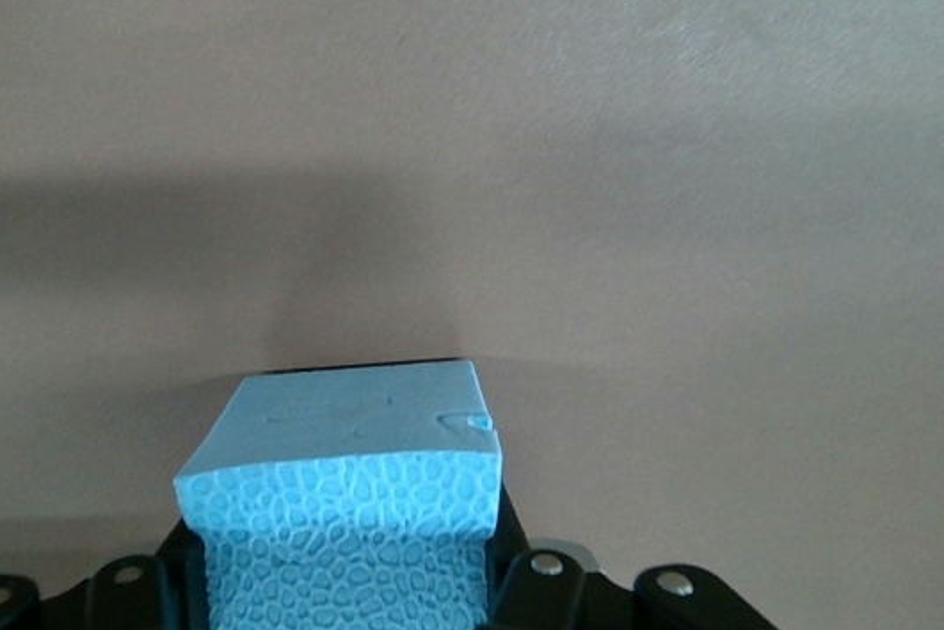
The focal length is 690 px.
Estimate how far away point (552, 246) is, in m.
0.177
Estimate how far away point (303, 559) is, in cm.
12.4
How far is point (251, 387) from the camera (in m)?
0.172
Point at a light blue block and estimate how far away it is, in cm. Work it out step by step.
Pixel: (338, 492)
Opposite edges: (185, 517), (495, 517)
Apparent size = 495 - 185 = 310 px
True size ≈ 5.7 cm
Depth = focal length * true size / apparent size = 690 * 5.7 / 310 = 12.7 cm
